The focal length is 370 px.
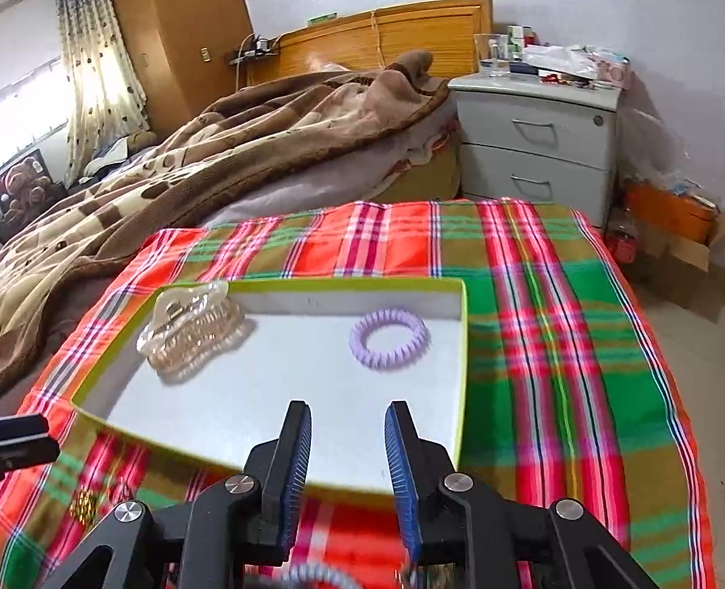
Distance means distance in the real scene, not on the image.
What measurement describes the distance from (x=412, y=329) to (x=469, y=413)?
76 mm

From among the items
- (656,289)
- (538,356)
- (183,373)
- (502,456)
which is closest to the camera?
(502,456)

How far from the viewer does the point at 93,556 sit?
0.044 metres

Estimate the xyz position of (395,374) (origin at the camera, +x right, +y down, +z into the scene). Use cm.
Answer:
(2.2, 5.1, 23.2)

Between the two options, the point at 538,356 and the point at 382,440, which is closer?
the point at 382,440

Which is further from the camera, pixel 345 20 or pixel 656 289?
pixel 345 20

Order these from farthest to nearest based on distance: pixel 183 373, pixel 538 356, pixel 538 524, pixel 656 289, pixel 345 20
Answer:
pixel 345 20
pixel 656 289
pixel 183 373
pixel 538 356
pixel 538 524

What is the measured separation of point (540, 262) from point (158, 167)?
1.136 meters

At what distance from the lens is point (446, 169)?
0.898m

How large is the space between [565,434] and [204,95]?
216.2 centimetres

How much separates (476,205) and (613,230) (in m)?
0.713

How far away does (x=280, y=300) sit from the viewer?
0.292 meters

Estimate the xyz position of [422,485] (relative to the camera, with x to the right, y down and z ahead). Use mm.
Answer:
(14, 43, 75)

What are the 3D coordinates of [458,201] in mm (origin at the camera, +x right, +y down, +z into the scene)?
(109, -107, 404)

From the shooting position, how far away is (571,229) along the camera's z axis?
33.1 centimetres

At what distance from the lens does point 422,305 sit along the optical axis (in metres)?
0.263

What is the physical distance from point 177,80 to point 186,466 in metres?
2.069

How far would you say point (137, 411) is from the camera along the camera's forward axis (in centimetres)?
23.7

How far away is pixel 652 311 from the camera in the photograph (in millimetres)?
837

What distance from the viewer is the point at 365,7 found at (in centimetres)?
123.2

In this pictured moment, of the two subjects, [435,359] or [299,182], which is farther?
[299,182]

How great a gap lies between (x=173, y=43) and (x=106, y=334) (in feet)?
6.336

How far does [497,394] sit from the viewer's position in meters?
0.208
